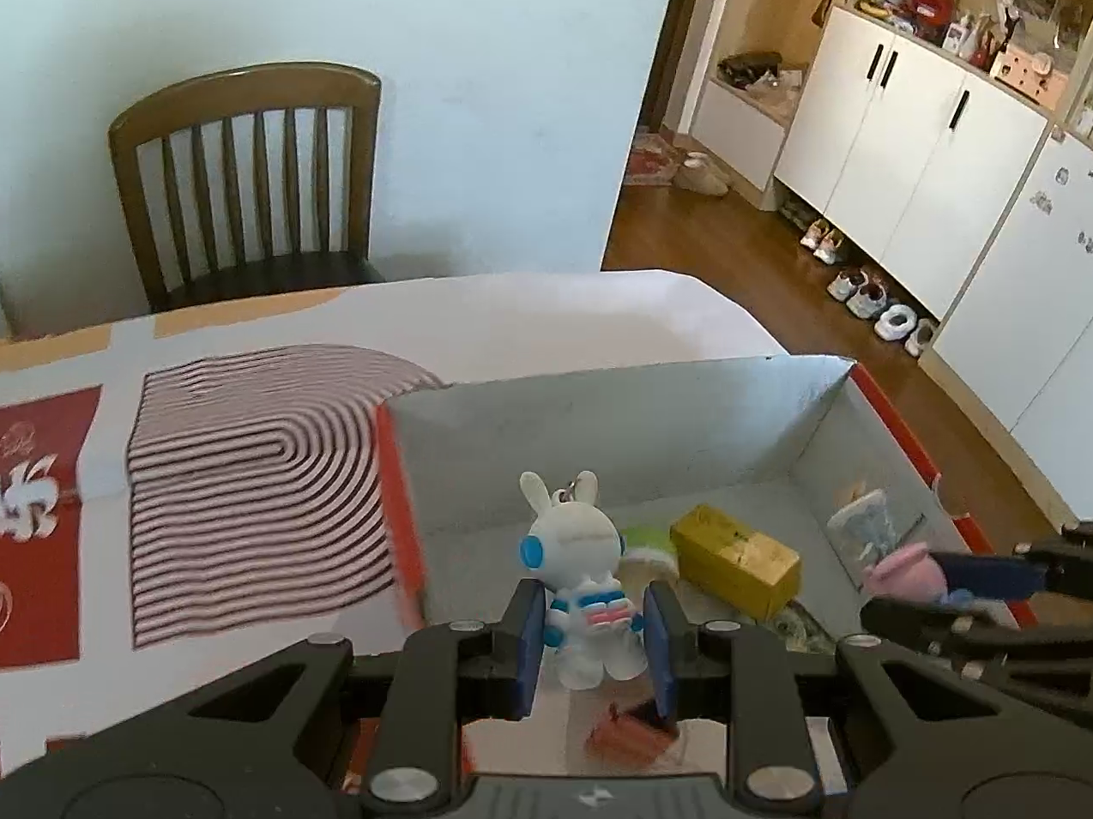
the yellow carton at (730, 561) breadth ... 4.2 cm.
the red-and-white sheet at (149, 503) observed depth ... 31.5 cm.
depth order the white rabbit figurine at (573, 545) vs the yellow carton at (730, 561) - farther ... The yellow carton.
